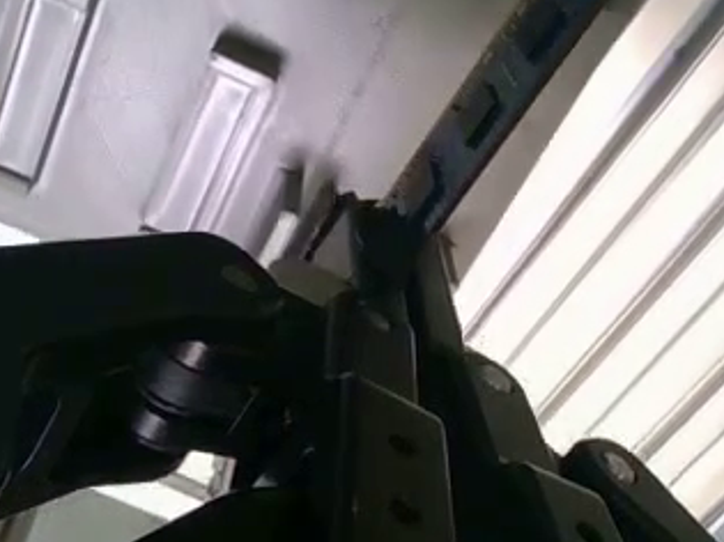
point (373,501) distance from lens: 8.0 cm.
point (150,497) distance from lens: 30.8 cm.
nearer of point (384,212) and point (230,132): Point (384,212).
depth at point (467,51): 23.0 cm.
